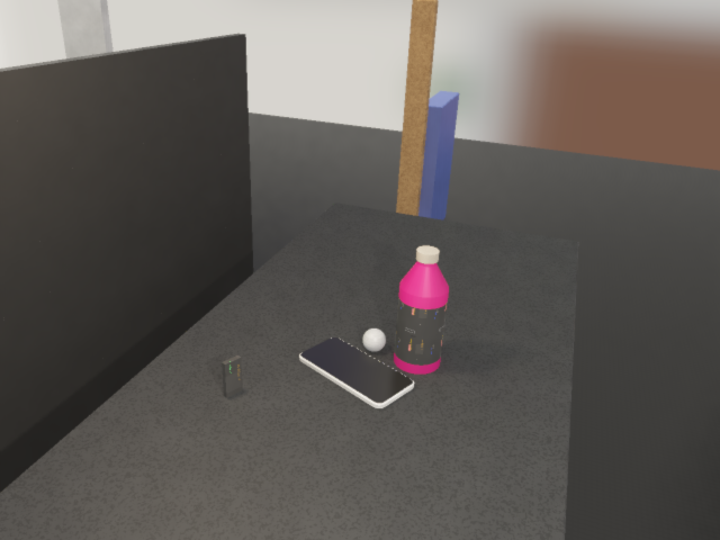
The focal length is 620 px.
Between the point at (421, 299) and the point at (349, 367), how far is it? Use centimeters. 14.3 centimeters
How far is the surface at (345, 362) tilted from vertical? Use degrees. 90°
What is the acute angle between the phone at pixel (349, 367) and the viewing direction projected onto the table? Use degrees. 48°
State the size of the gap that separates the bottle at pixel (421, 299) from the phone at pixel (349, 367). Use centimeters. 1.5 centimeters
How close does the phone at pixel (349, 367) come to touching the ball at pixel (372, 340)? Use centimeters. 0.8 centimeters
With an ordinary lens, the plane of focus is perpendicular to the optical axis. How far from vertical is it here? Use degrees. 26°
